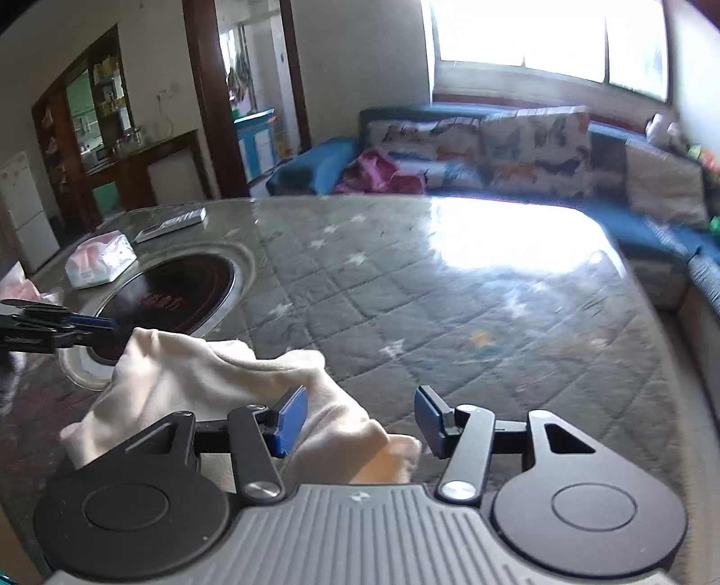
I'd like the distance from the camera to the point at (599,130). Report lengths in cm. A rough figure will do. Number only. 124
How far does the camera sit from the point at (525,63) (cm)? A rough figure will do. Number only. 171
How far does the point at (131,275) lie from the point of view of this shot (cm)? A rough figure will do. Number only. 45
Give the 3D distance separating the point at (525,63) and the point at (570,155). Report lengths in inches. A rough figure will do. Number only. 44
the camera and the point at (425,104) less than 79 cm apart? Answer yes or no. No.
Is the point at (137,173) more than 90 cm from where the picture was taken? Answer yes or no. Yes.
